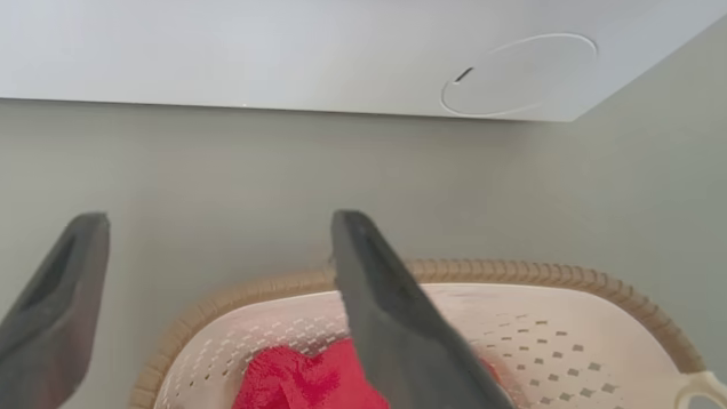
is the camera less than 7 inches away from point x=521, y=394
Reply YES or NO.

NO.

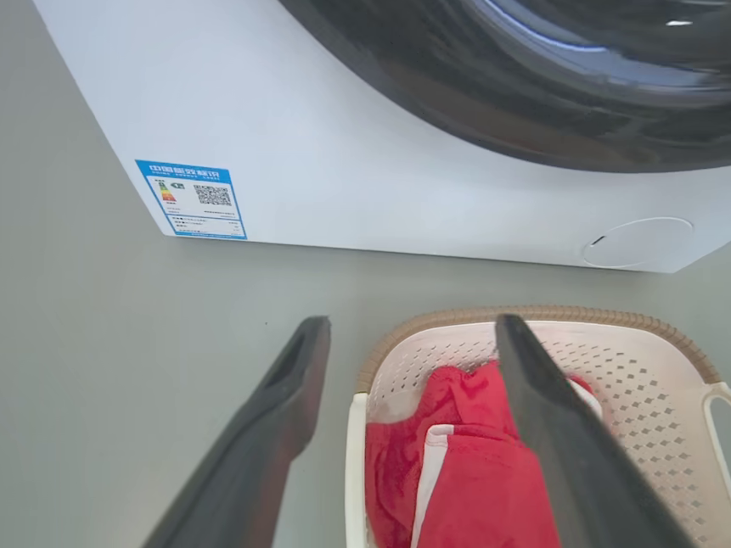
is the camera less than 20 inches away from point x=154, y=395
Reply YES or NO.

YES.

